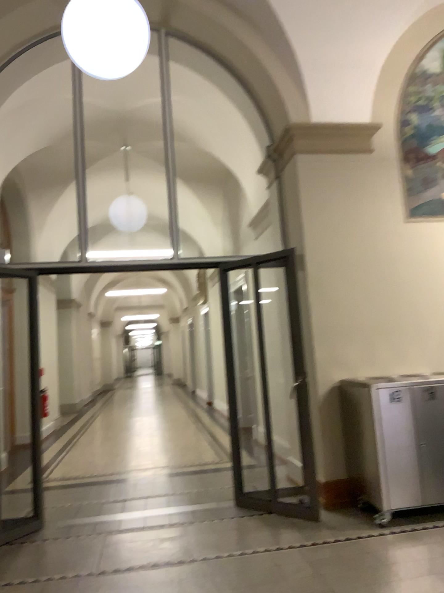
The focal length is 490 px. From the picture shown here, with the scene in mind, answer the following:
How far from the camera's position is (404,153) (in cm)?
466

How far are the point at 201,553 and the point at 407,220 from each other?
10.8 feet

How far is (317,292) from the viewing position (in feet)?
14.1

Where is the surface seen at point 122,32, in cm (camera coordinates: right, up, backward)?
(-55, 144, -274)

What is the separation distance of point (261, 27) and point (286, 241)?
192 centimetres

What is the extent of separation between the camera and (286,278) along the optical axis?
4.23 meters

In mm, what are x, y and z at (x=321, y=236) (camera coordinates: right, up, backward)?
(893, 478, -4371)

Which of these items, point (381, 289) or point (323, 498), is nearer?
point (323, 498)

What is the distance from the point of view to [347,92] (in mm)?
4559

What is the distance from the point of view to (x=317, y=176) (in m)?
4.45

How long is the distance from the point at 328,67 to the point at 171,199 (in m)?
1.94

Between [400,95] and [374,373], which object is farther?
[400,95]

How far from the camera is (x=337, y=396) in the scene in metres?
4.18

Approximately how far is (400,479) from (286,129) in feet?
10.1

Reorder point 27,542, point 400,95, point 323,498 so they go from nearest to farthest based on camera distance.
point 27,542
point 323,498
point 400,95

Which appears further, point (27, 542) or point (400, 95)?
point (400, 95)

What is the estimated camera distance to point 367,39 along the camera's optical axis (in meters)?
4.51

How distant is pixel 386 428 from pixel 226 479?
197 cm

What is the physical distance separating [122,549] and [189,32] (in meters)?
4.42

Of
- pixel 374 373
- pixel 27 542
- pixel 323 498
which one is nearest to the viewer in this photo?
pixel 27 542

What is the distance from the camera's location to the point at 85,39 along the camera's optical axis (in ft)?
8.81

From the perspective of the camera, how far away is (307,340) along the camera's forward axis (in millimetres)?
4223

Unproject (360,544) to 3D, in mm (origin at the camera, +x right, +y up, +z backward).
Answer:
(920, -1671, -3234)
